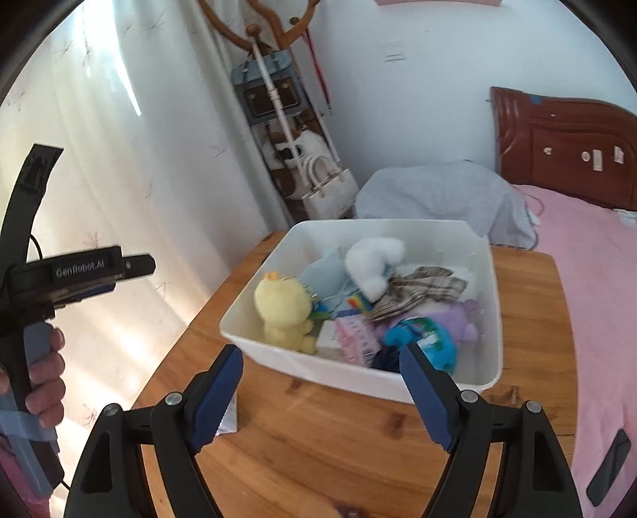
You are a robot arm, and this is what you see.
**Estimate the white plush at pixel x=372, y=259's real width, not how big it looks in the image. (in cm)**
About 5.2 cm across.

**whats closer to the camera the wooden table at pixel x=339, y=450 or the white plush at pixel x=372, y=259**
The wooden table.

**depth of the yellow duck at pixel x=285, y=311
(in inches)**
Roughly 10.9 in from the viewpoint.

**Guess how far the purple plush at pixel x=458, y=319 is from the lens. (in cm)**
Around 22.7 cm.

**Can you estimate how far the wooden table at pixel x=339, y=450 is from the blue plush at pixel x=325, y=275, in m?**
Estimated: 0.225 m.

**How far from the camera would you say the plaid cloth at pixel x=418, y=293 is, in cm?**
Around 24.8 cm.

